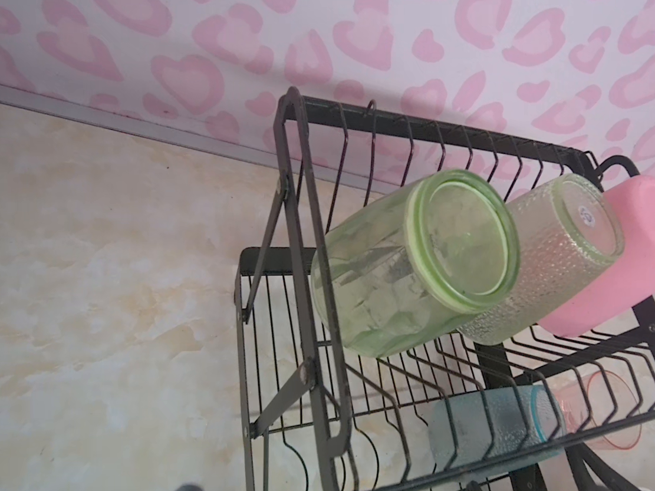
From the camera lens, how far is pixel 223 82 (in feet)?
1.593

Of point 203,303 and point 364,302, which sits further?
point 203,303

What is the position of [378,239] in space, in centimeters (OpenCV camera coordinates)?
(2.4, -0.2, 17.7)

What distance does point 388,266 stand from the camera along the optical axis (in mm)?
172

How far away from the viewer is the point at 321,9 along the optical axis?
1.358 feet

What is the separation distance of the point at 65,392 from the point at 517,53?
0.538m

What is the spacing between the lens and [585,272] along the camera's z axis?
195 millimetres

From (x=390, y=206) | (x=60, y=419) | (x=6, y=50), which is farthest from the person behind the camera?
(x=6, y=50)

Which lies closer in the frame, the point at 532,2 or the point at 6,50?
the point at 532,2

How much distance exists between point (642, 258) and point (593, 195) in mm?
49

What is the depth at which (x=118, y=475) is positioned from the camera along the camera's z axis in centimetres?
34.2

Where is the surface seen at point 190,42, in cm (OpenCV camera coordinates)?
(-13.4, -19.1, 45.1)

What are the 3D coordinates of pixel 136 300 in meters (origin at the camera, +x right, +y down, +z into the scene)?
(-0.180, 0.053, 0.414)

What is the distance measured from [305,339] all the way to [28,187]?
1.275 feet

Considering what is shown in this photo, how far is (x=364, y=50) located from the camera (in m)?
0.442

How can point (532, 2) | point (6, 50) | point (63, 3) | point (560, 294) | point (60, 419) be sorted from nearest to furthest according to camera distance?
point (560, 294) < point (60, 419) < point (532, 2) < point (63, 3) < point (6, 50)

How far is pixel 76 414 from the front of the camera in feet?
1.170

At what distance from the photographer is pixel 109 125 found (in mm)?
510

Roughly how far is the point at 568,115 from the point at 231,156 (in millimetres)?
439

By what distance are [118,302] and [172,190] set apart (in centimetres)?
13.2

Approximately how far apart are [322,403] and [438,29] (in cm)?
39.1

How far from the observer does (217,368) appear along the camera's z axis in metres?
0.400
